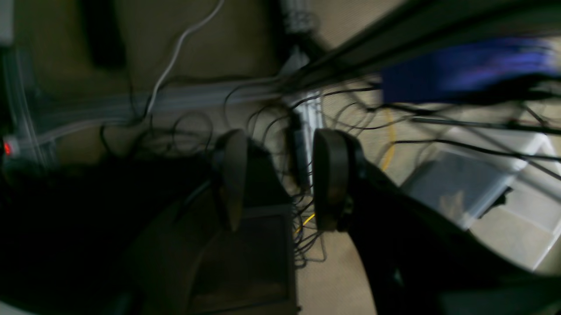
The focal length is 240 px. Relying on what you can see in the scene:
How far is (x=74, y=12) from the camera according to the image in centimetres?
55.7

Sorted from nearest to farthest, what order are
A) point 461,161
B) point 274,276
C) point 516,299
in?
point 516,299 < point 274,276 < point 461,161

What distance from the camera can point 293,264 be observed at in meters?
0.353

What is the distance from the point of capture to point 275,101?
683mm

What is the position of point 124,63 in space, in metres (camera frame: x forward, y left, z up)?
(0.601, 0.408, 0.247)

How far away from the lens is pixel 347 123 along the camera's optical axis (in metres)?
0.846

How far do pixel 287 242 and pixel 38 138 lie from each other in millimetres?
725

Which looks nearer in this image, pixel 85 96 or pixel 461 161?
pixel 85 96

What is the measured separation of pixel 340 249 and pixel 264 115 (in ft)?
1.900

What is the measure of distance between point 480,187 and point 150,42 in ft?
4.016

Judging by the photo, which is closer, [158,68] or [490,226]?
[158,68]

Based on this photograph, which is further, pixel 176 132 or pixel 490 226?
pixel 490 226

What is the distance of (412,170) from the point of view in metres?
0.924

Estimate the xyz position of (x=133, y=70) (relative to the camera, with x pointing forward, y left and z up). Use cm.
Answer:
(60.9, 38.9, 23.1)

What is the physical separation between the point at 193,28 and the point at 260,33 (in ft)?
0.554

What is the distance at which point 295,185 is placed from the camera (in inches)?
29.51

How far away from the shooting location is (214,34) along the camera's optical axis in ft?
2.012

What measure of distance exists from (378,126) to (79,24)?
90.7 cm

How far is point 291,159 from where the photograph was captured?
2.399ft

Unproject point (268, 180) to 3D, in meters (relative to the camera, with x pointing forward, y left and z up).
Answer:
(0.415, 0.028, -0.036)

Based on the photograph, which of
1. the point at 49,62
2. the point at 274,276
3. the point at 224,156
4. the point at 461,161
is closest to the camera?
the point at 224,156

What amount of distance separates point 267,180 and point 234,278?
0.159 metres

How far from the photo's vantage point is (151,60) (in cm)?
60.9
